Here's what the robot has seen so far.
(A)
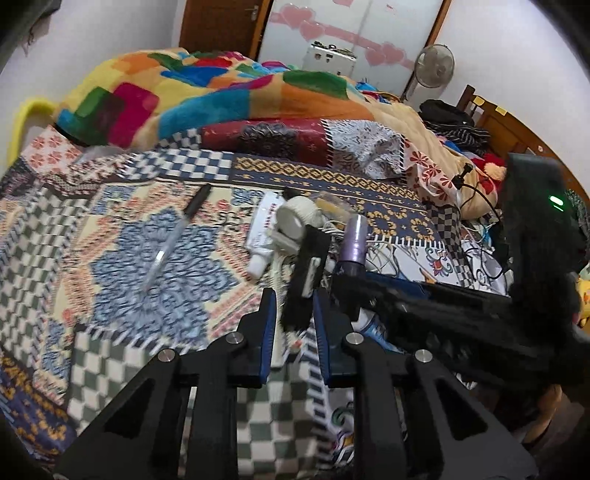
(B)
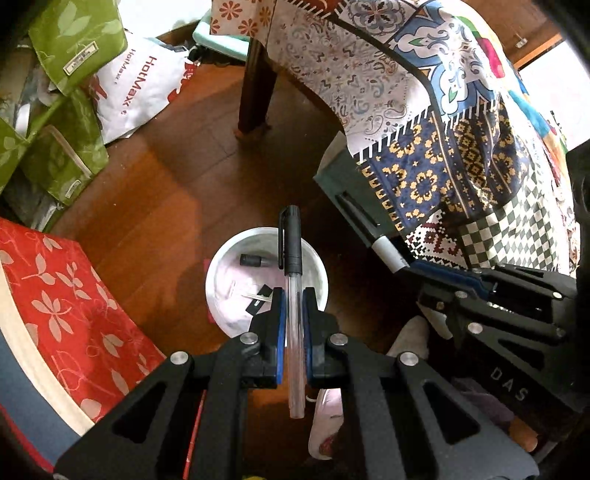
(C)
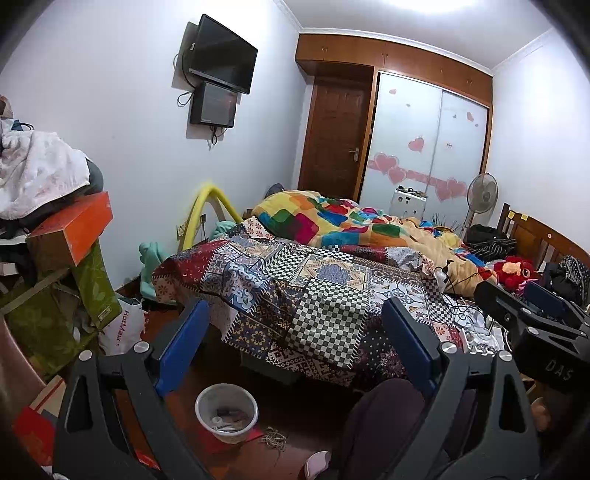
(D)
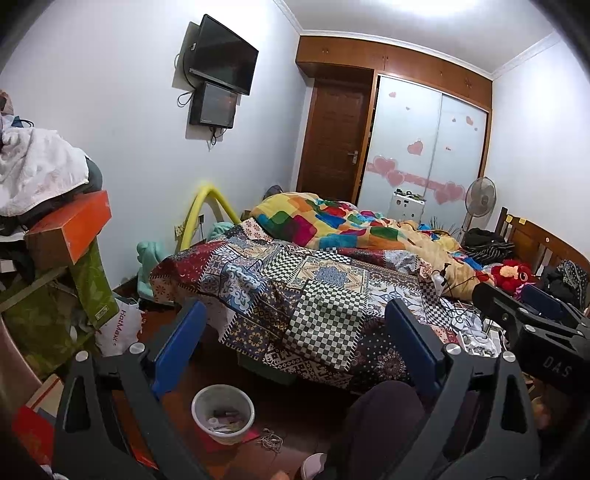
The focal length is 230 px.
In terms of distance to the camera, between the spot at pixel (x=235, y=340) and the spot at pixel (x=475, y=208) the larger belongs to the spot at pixel (x=475, y=208).
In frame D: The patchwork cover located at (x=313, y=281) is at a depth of 0.718 m.
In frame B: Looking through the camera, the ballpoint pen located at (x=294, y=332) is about 0.109 m away.
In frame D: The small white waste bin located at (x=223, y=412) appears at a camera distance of 0.591 m.
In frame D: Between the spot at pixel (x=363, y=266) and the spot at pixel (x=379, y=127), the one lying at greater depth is the spot at pixel (x=379, y=127).
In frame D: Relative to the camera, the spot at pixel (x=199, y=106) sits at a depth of 1.141 m.
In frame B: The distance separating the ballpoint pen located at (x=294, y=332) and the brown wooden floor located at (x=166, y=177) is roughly 0.533 m.
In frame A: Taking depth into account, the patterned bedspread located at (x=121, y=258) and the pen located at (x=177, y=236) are 0.057 m apart.
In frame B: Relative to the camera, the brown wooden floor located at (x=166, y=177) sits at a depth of 0.486 m.
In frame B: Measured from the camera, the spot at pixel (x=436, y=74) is 0.134 m away.
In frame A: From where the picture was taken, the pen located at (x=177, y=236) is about 0.182 m away.
